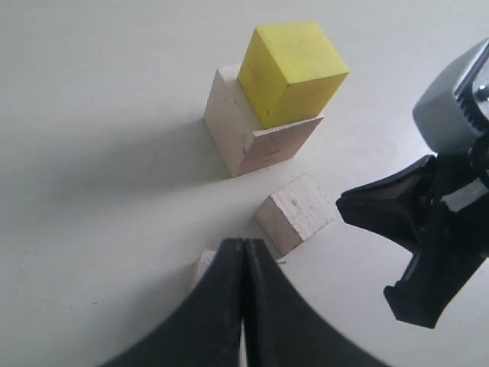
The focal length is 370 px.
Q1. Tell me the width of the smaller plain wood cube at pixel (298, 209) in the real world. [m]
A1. 0.066

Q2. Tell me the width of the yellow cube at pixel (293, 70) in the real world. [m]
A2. 0.084

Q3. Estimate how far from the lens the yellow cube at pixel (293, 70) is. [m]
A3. 0.288

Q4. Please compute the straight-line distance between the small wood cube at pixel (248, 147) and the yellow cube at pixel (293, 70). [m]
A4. 0.084

